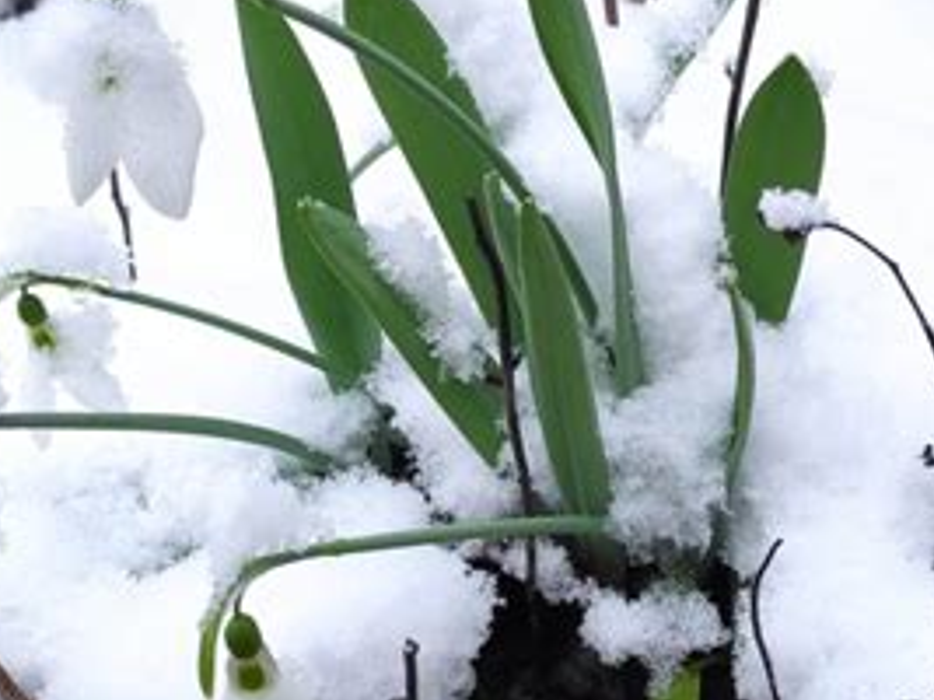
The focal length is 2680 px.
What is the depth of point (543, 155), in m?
0.339
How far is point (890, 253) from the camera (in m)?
0.386
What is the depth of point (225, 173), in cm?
42.8
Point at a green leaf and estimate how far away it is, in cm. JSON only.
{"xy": [589, 113], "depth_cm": 32.0}
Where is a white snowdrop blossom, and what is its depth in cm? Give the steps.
Position in the image: (131, 110)
Opposite edges: (106, 1), (166, 215)
Size in the image = sqrt((166 - 106)^2 + (215 - 1)^2) = 222 px
Actual size ≈ 2.5 cm
Distance from the camera = focal length * actual size / size in the image = 2680 * 2.5 / 222 = 30.2 cm
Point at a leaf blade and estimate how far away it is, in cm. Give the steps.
Position in the image: (764, 169)
Opposite edges: (757, 316), (788, 57)
Size in the image = sqrt((788 - 757)^2 + (316 - 57)^2) = 261 px
Actual size ≈ 3.2 cm
Distance from the camera = focal length * actual size / size in the image = 2680 * 3.2 / 261 = 32.9 cm
